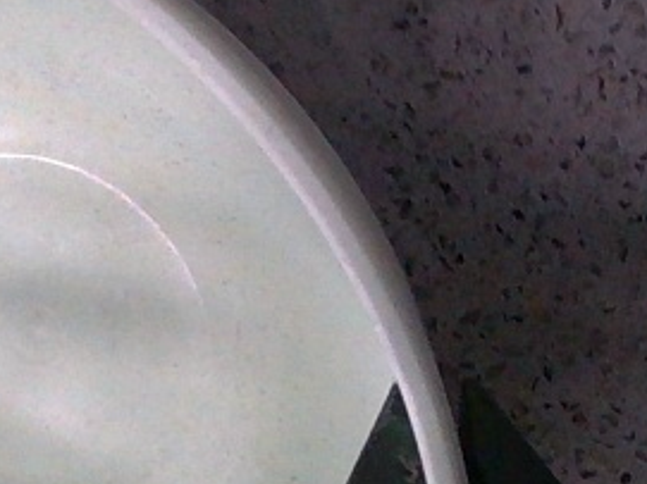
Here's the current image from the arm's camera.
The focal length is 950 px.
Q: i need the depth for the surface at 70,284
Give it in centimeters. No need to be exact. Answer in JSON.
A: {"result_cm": 14}
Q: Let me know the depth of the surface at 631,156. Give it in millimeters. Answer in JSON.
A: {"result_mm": 152}
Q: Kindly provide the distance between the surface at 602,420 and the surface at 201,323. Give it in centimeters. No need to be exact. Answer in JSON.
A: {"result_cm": 6}
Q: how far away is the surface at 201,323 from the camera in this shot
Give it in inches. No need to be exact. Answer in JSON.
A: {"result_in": 5}
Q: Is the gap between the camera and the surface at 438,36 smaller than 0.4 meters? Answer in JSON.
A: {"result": true}
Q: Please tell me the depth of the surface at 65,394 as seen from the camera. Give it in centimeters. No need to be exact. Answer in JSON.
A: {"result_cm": 14}
